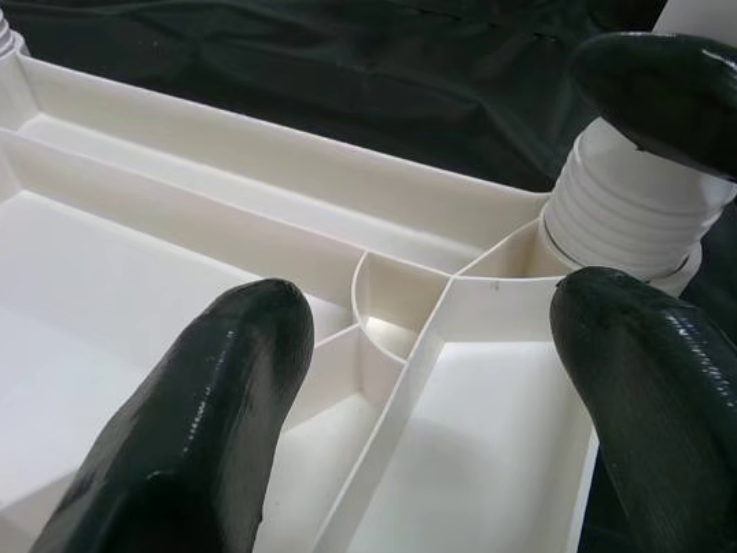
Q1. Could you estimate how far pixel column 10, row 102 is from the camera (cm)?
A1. ~27.6 centimeters.

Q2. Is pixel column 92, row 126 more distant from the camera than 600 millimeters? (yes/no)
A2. No.

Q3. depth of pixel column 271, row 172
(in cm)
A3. ~25.7 centimeters.

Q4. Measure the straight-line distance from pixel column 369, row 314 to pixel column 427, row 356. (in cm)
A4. ~3.3 centimeters.

